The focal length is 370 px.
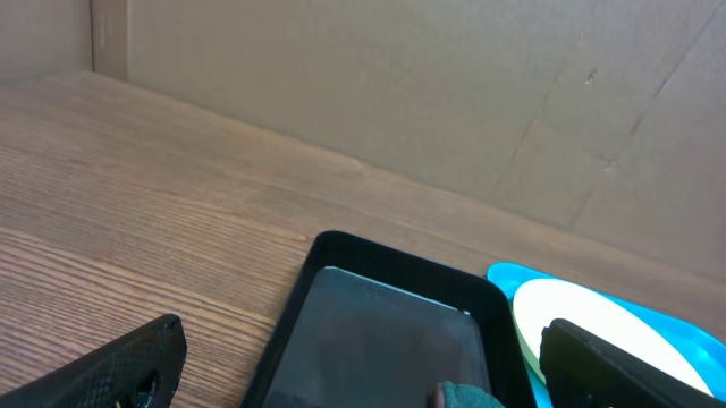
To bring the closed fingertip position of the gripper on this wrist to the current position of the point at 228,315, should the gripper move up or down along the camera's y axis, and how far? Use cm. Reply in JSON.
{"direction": "down", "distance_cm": 5.4}

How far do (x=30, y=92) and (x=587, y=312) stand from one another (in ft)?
2.520

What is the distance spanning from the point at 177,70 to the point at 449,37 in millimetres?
449

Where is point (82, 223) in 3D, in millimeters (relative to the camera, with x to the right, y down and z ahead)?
(-253, 17, 327)

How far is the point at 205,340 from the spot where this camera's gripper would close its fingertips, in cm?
21.6

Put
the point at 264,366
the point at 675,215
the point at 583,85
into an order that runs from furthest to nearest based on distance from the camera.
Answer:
1. the point at 675,215
2. the point at 583,85
3. the point at 264,366

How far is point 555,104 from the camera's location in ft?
1.805

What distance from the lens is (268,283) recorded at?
33.2cm

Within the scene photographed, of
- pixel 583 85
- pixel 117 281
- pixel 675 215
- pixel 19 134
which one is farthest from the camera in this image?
pixel 675 215

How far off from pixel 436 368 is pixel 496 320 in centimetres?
8.2

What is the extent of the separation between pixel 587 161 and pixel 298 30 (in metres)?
0.494

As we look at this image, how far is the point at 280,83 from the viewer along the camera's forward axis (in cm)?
60.0

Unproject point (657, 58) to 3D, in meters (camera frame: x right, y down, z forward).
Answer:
(0.406, -0.204, 0.505)

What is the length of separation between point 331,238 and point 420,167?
0.314 meters

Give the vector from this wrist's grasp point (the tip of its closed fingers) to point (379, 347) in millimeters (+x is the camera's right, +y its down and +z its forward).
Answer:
(13, 84, 210)

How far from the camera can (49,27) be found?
1.819ft

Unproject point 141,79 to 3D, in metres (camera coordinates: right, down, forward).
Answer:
(-0.389, -0.218, 0.636)

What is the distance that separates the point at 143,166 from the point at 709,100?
2.492 feet

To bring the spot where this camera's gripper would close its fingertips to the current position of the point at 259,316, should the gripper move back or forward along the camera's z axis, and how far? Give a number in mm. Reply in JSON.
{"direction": "forward", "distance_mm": 203}

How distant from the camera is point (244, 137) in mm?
574

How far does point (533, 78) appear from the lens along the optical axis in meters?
0.539

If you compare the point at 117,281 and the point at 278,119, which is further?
the point at 278,119

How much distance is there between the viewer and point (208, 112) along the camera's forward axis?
0.614 meters

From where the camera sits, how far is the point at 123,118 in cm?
51.5

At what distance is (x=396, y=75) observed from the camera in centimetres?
56.7
